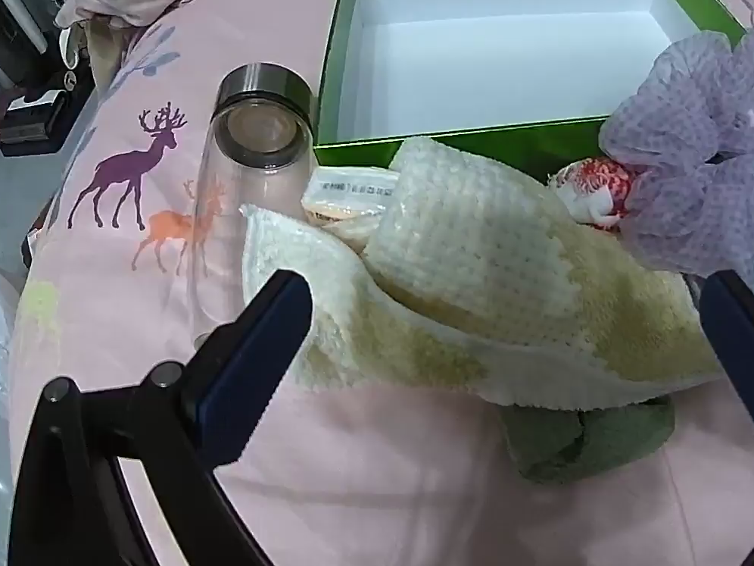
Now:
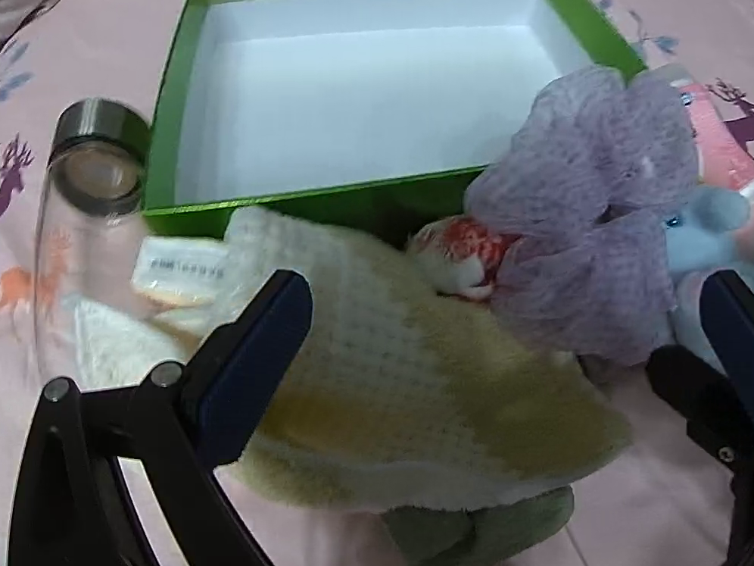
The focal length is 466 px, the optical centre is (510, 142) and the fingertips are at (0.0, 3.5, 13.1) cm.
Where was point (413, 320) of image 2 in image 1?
[553, 232]
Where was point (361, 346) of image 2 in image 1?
[508, 249]
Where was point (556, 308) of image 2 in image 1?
[673, 227]
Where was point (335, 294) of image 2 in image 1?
[490, 205]
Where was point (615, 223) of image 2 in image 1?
[724, 164]
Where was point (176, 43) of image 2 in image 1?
[336, 20]
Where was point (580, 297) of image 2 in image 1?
[693, 220]
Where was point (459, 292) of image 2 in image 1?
[591, 221]
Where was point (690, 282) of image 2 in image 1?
out of view
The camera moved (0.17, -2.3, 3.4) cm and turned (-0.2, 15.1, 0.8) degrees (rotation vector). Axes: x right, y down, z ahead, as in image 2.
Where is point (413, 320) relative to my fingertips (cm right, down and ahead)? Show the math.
In image 1: (553, 232)
Lens distortion: too large to triangulate
Depth ≈ 13.8 cm
Right of the camera ≈ -3.1 cm
Down from the camera ≈ 5.6 cm
Offset = (right, down, depth) - fingertips = (-3.1, 5.6, 13.8) - (0.0, 3.5, 13.1) = (-3.1, 2.1, 0.7) cm
Would the fingertips close on that exact spot? no
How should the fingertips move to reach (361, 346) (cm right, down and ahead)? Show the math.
In image 1: (508, 249)
Lens distortion: too large to triangulate
Depth ≈ 12.4 cm
Right of the camera ≈ -4.4 cm
Down from the camera ≈ 6.1 cm
Offset = (right, down, depth) - fingertips = (-4.4, 6.1, 12.4) - (0.0, 3.5, 13.1) = (-4.4, 2.6, -0.7) cm
Would the fingertips close on that exact spot? no
